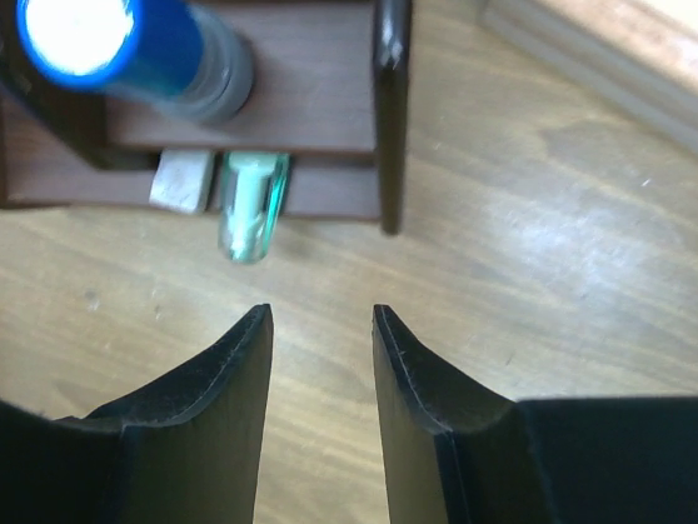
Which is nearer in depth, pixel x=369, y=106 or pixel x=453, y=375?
pixel x=453, y=375

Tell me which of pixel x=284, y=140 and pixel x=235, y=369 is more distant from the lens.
pixel x=284, y=140

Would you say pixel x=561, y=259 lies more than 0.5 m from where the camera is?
no

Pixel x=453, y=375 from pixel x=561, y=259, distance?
0.167 m

